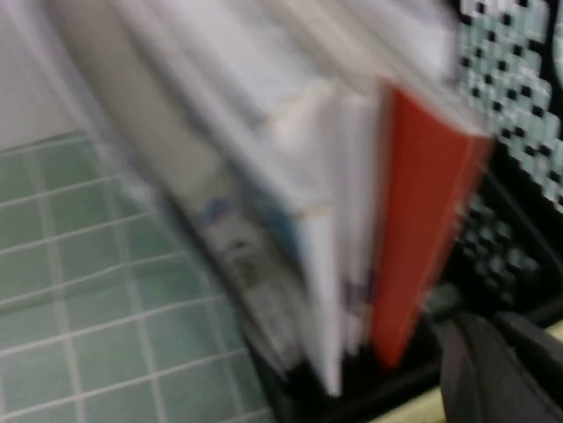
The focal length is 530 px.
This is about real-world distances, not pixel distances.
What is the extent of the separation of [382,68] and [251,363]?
307mm

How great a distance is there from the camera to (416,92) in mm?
93

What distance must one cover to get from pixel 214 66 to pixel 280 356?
188 millimetres

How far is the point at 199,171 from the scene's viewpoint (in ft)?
0.37

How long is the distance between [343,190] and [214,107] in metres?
0.04

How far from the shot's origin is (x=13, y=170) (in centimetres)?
44.0

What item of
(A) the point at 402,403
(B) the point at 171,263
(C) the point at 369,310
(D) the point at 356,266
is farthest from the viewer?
(B) the point at 171,263

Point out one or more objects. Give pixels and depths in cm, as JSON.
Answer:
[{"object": "red cover", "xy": [422, 221], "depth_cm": 12.8}]

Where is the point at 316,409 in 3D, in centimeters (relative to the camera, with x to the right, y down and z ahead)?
(1.6, 9.6, 26.7)

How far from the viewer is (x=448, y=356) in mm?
114

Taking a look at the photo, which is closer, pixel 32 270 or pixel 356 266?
pixel 356 266

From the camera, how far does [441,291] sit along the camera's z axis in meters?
0.40

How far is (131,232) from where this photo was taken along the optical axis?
0.42 m

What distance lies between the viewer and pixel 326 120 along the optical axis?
9.4 cm

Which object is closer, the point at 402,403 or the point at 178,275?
the point at 402,403

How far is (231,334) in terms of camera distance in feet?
1.24

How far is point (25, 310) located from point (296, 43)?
0.35m

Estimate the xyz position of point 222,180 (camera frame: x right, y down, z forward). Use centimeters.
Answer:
(-1.3, -0.8, 11.4)
